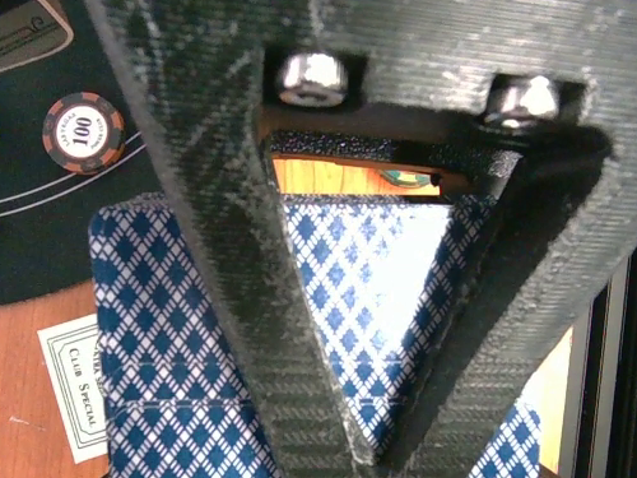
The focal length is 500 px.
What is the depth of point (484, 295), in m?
0.06
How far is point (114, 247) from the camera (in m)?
0.06
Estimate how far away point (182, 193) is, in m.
0.05
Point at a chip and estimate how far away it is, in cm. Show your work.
Pixel: (84, 129)
Opposite edges: (54, 104), (113, 163)
Span in pixels = √((113 - 54)² + (163 - 104)²) = 83 px
Real span ≈ 4.2 cm
Depth = focal length × real span / span in pixels = 500 × 4.2 / 83 = 25.3 cm
